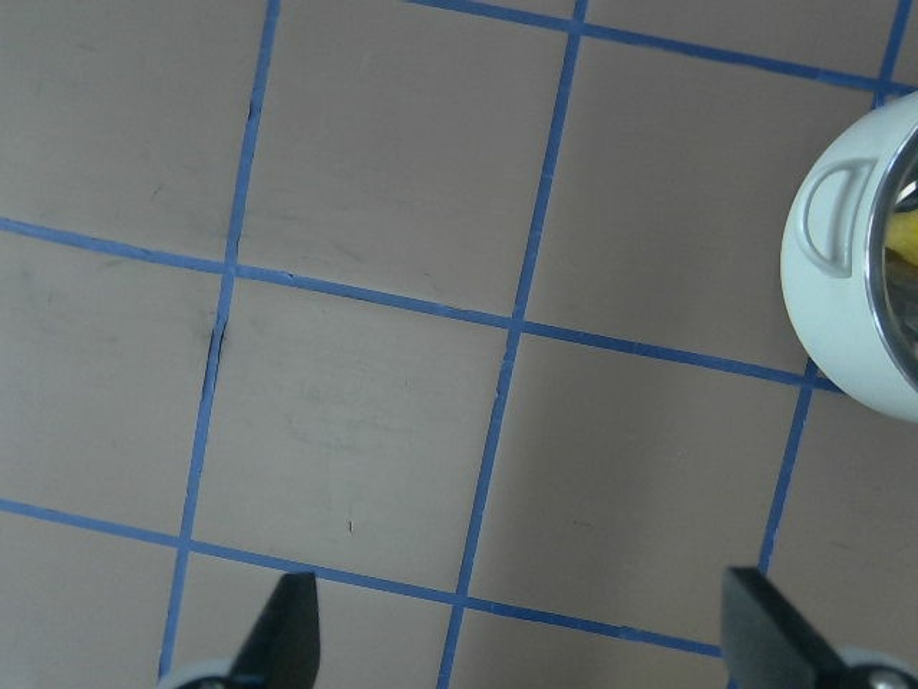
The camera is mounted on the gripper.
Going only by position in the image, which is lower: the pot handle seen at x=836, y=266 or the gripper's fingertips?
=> the gripper's fingertips
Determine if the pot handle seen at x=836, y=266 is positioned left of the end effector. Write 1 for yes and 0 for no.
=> 0
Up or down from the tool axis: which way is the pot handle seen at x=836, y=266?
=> up
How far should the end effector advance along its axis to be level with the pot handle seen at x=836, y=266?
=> approximately 26 centimeters
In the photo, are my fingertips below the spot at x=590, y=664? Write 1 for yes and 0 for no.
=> 0
